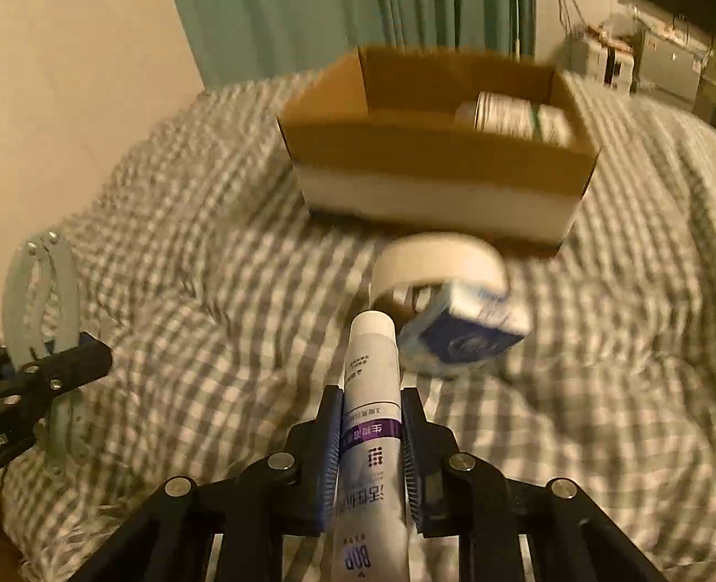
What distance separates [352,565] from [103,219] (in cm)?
49.6

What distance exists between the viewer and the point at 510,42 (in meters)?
1.510

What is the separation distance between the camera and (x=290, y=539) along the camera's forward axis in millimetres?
146

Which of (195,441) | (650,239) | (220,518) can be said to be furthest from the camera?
(650,239)

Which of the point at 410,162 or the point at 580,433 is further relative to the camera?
the point at 410,162

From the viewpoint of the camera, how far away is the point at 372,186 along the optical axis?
0.776 feet

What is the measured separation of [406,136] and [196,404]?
8.94 inches

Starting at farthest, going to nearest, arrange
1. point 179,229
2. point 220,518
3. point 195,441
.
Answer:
point 179,229
point 195,441
point 220,518

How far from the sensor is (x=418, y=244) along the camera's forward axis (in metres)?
0.185

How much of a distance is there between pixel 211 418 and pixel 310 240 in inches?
6.41

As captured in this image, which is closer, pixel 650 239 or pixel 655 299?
pixel 655 299

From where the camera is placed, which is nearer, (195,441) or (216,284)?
(195,441)

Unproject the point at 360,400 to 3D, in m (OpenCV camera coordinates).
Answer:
(0.001, 0.034, 0.104)

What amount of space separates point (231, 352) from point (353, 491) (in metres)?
0.187

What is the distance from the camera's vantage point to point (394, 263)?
186mm

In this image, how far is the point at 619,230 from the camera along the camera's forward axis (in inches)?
9.47

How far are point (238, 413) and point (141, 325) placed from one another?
0.542 feet

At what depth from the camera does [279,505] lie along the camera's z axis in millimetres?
63

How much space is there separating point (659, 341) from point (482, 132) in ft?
0.696

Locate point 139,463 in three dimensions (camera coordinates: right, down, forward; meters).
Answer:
(-0.192, 0.145, 0.221)

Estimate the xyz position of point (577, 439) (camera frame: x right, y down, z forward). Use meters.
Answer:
(0.122, 0.082, 0.147)

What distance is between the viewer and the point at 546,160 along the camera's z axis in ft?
0.575

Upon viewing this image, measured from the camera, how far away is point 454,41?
65.49 inches
